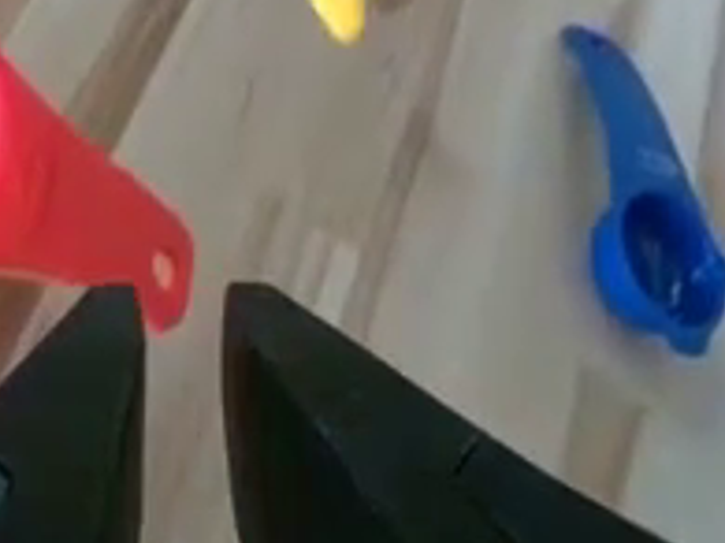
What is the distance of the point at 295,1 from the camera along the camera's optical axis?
0.410 meters

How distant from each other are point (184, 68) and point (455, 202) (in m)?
0.111

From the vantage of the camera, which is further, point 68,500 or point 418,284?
point 418,284

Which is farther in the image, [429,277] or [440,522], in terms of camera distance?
[429,277]

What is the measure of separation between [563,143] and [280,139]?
0.436 feet

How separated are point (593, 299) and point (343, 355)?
0.377 m

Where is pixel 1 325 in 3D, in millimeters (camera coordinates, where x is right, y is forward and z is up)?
(-94, 308, -15)

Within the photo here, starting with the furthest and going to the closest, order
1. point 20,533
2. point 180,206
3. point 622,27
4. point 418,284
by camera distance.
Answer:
point 622,27
point 418,284
point 180,206
point 20,533

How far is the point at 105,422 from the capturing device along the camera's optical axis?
77 millimetres

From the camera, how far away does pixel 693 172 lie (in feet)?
1.720

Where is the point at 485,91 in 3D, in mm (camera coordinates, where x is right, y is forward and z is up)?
(43, 458, 67)

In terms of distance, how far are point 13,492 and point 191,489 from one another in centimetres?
27.2

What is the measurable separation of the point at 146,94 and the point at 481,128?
14.0 centimetres

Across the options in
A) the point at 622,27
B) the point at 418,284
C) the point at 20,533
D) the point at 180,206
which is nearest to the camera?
the point at 20,533

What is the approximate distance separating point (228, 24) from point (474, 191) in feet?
0.353

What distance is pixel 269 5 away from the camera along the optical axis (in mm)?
401

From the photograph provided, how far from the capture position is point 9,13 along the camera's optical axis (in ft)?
1.097

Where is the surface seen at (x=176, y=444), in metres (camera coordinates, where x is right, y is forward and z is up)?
(-0.051, 0.334, -0.047)

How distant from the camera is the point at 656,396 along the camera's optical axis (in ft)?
1.534

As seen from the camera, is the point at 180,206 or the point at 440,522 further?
the point at 180,206

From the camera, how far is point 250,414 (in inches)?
3.67

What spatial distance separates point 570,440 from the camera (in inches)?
17.04

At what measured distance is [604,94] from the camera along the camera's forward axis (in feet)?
1.574
